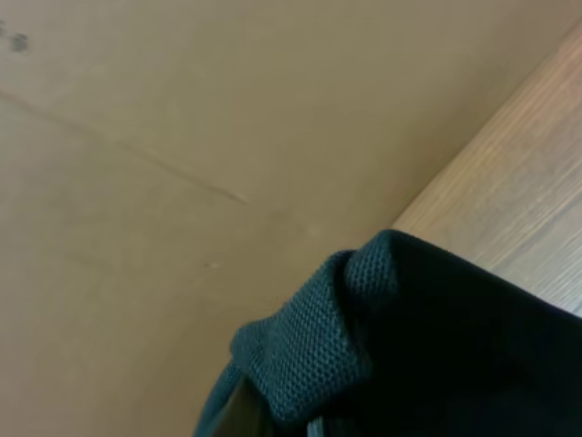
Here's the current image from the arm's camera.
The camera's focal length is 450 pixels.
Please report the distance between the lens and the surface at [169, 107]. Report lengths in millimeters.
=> 430 millimeters
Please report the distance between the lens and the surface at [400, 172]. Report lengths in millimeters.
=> 619 millimeters
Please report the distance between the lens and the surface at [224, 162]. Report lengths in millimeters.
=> 495 millimeters
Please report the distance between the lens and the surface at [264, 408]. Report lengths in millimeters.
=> 68 millimeters
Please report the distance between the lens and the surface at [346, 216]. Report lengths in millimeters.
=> 632 millimeters
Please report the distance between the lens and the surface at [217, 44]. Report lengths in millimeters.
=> 412 millimeters
